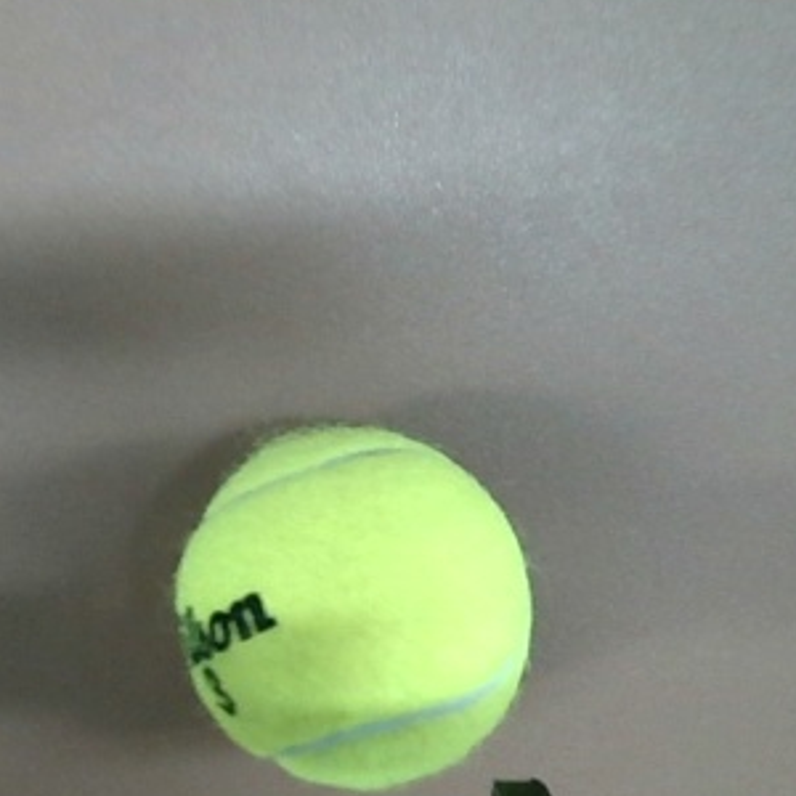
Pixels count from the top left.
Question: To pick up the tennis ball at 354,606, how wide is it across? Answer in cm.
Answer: 6.5

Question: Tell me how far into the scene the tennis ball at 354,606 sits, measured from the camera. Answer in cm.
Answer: 17.2

